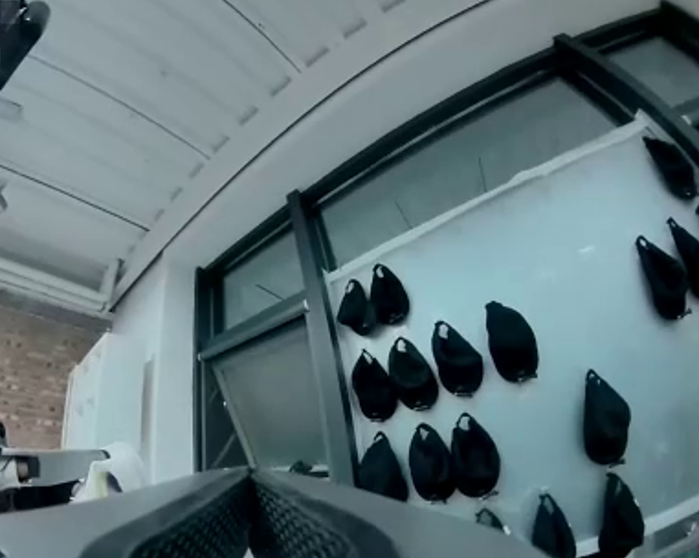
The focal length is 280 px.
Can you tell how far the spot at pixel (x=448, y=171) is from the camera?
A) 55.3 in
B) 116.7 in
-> A
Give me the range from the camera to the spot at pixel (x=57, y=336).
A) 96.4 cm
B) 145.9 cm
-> B
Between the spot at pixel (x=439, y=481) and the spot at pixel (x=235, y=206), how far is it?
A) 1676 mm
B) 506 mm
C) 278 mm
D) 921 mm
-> A
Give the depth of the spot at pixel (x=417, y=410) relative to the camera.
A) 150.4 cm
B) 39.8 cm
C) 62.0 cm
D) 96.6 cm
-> D
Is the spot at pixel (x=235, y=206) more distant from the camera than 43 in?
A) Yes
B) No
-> A
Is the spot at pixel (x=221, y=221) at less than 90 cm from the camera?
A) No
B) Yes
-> A
